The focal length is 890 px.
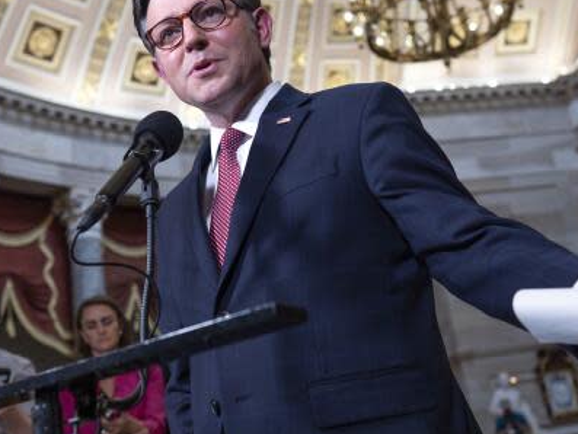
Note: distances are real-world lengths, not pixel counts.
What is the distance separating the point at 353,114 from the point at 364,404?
54 cm

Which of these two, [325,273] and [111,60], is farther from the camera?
[111,60]

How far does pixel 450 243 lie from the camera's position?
1.38 metres

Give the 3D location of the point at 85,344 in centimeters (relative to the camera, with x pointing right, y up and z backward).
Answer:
(-115, -72, -501)

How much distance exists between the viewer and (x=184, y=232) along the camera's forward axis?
72.8 inches

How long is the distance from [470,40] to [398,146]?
10.3 m

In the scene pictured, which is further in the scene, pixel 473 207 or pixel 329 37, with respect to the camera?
pixel 329 37

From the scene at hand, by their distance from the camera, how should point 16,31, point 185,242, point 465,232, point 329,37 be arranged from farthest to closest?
point 329,37
point 16,31
point 185,242
point 465,232

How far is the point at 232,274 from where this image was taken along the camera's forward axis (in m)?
1.61

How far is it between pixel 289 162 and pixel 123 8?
1555 centimetres

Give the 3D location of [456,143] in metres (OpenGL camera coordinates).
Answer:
(3.39, 1.49, -17.91)

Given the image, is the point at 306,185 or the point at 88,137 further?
the point at 88,137

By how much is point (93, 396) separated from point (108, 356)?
0.63 feet

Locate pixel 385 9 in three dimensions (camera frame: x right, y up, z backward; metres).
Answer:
(1.24, 2.68, -11.41)

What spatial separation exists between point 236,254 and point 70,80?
50.3ft

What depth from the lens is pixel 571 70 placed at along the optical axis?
17.9 metres

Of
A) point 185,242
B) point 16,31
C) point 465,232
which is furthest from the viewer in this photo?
point 16,31

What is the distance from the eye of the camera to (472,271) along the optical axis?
1.32 metres

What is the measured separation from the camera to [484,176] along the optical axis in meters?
17.8

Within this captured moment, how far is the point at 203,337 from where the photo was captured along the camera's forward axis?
3.64 ft

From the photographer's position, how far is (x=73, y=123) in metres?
15.7

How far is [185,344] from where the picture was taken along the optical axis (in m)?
1.14

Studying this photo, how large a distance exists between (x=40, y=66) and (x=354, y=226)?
15173mm
